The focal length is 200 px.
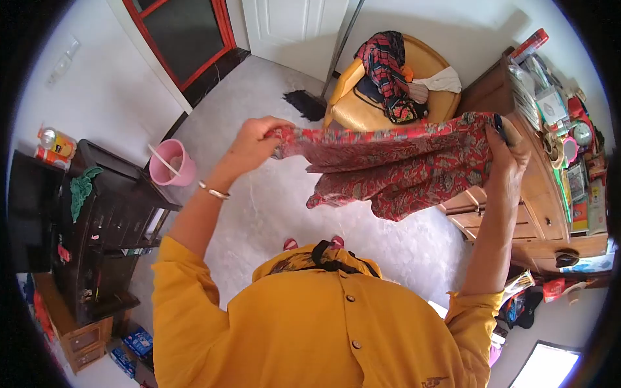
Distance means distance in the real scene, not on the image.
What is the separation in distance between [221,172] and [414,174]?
0.993 feet

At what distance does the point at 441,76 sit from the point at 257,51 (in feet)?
4.596

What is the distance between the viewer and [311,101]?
55.12 inches

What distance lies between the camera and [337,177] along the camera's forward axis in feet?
1.872

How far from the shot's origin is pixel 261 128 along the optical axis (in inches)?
11.52

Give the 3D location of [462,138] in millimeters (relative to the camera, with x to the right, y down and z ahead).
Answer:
(195, -73, 199)

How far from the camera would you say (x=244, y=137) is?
11.28 inches

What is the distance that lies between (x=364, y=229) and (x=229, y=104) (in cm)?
132.7

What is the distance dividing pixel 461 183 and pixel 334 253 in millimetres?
295

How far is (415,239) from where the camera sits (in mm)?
1318

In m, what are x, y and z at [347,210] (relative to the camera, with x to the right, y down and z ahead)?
(0.246, 0.111, 1.318)

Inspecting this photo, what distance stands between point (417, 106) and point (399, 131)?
98.4 centimetres

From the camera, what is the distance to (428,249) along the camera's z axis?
1.300 metres

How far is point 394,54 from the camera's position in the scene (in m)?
0.812

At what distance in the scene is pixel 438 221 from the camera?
1309mm

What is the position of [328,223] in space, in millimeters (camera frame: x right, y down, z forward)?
(118, 190, 1299)

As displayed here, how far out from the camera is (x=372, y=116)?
39.69 inches
